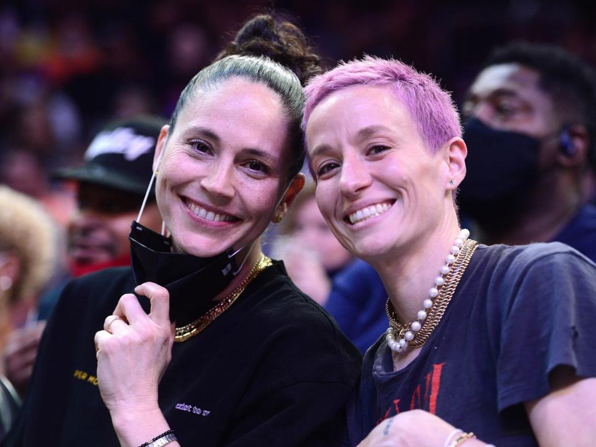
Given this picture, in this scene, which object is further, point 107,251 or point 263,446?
point 107,251

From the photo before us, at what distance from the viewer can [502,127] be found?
336 centimetres

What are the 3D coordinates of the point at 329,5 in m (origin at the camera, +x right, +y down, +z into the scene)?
(0.32, -2.22, 8.23)

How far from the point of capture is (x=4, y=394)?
8.27 feet

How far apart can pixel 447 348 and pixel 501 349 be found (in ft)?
0.56

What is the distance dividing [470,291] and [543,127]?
185cm

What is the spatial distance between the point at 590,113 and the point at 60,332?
2485 millimetres

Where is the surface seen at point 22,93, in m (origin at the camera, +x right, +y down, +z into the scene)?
(-2.57, -1.21, 7.54)

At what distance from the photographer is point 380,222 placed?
1828 millimetres

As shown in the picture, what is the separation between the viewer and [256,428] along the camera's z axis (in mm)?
1856

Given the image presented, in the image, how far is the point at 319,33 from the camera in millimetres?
7871

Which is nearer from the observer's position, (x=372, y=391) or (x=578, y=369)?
(x=578, y=369)

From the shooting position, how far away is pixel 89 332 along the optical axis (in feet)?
7.59

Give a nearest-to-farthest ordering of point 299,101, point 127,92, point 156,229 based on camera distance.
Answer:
point 299,101 → point 156,229 → point 127,92

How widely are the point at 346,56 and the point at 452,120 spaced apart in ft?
19.1

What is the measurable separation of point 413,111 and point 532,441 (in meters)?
0.77

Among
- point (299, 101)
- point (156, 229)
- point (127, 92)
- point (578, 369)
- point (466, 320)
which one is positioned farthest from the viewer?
point (127, 92)

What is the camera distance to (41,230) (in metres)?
3.59

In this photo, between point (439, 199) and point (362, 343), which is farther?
point (362, 343)

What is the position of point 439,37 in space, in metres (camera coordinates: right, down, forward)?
(1.32, -1.74, 7.58)

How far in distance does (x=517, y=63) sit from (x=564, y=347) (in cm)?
238

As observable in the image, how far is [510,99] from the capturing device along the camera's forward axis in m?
3.44

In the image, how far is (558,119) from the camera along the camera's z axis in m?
3.47
